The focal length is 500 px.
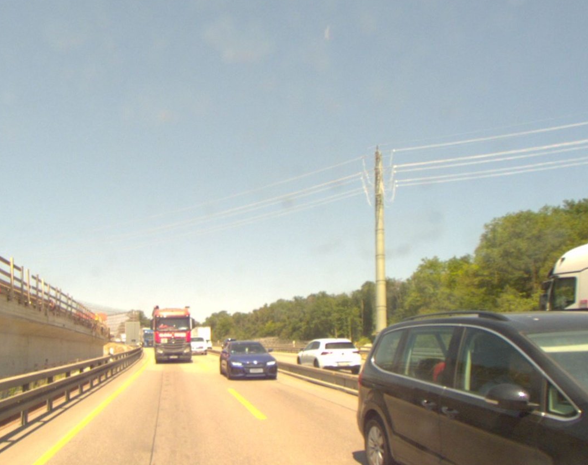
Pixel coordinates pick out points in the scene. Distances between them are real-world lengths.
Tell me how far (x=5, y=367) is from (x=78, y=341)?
73.9 feet

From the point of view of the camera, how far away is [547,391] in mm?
4996

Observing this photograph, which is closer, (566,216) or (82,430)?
(82,430)

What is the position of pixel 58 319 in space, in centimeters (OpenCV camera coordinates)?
(-1403, 488, 2733)

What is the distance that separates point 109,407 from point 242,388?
533 cm

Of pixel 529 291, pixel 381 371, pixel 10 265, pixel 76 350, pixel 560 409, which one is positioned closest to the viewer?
pixel 560 409

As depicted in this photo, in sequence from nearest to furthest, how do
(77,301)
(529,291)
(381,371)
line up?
(381,371) < (77,301) < (529,291)

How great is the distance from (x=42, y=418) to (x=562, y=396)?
30.9ft

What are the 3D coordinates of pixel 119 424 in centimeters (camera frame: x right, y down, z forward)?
(-350, 375, 908)

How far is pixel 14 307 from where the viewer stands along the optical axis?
60.9ft

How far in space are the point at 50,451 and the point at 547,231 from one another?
3584 inches

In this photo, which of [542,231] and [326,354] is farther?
[542,231]

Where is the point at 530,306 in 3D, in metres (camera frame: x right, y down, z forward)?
(28.85, 10.35, 73.10)

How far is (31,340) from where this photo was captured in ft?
80.6

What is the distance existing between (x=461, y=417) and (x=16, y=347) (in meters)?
23.5

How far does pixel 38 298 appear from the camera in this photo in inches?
875

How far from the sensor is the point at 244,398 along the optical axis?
43.7ft

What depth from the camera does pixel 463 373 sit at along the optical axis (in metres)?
4.12

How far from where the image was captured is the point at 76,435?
7823 mm

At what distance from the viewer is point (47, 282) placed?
76.2 feet

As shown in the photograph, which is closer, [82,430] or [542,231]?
[82,430]

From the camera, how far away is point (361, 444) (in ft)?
19.0

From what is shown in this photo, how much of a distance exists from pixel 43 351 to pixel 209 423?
2269 cm
